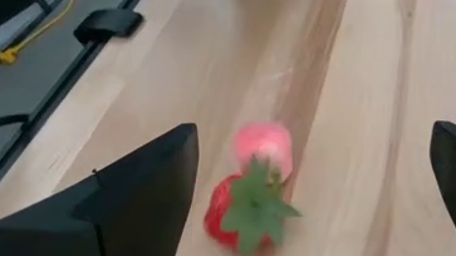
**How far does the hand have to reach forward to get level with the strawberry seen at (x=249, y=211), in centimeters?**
In the pointing direction, the distance still to close between the jaws and the strawberry seen at (x=249, y=211) is 4.2 cm.

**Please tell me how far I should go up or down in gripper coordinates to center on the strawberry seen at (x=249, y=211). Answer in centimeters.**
The up/down move of the end effector in its own frame that lines it up with the strawberry seen at (x=249, y=211) is 5.9 cm down.

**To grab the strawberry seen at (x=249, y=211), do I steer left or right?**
Horizontally, the strawberry seen at (x=249, y=211) is offset from the gripper to the left.

